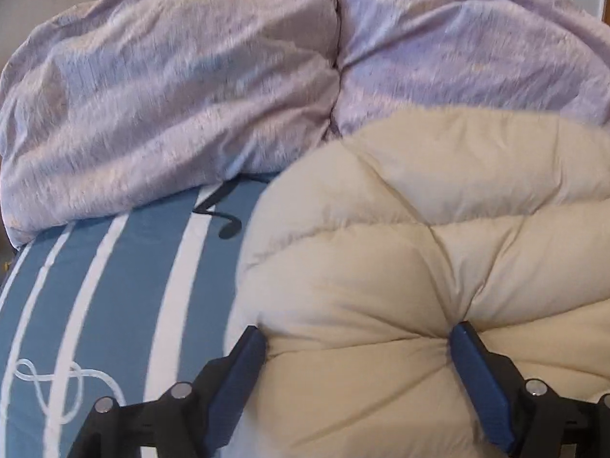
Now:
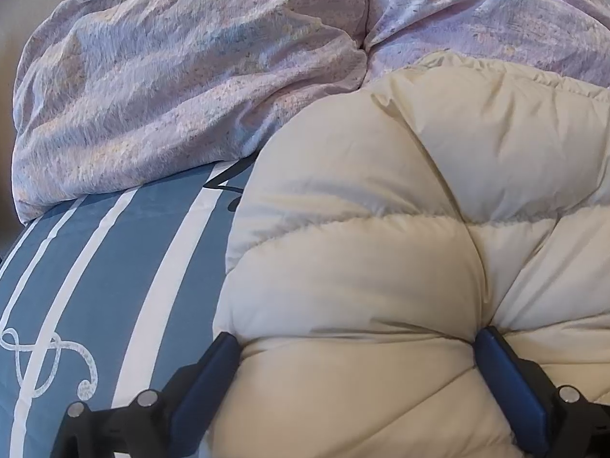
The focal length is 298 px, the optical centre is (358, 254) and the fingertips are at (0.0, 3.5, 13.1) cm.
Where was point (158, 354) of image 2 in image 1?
[177, 375]
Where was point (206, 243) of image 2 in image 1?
[205, 268]
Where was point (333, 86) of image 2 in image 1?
[308, 110]
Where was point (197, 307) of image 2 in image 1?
[207, 330]
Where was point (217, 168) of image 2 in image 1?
[203, 192]
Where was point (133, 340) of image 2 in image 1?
[151, 365]
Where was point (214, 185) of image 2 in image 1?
[203, 211]
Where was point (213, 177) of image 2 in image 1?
[200, 201]
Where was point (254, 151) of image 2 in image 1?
[238, 175]
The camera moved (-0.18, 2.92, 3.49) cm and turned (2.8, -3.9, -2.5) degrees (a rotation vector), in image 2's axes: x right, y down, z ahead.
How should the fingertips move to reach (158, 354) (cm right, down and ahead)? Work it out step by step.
Match in image 1: (177, 375)
Lens distortion: significant, but it mostly cancels in the depth
Without the rotation = (177, 375) rotated by (-2.8, 3.9, 2.5) degrees = (195, 380)
Shift in x = 195 − 158 = 37 px
Pixels from centre = 195 − 358 = -163 px
Depth = (focal length × move right − pixels from centre × move ahead) ÷ shift = (298 × (-0.18) − (-163) × 3.49) ÷ 37 = (-53.64 − (-568.87)) ÷ 37 = 515.23 ÷ 37 = 13.9 cm
Right of the camera ≈ -11.8 cm
Down from the camera ≈ 5.9 cm
Offset = (right, down, depth) − fingertips = (-11.8, 5.9, 13.9) − (0.0, 3.5, 13.1) = (-11.8, 2.4, 0.8) cm
Between the fingers? no
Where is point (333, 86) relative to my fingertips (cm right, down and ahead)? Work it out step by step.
Match in image 1: (308, 110)
Lens distortion: too large to triangulate
Estimated depth ≈ 28.3 cm
Right of the camera ≈ -2.7 cm
Down from the camera ≈ -18.0 cm
Offset = (right, down, depth) − fingertips = (-2.7, -18.0, 28.3) − (0.0, 3.5, 13.1) = (-2.7, -21.5, 15.2) cm
Between the fingers? no
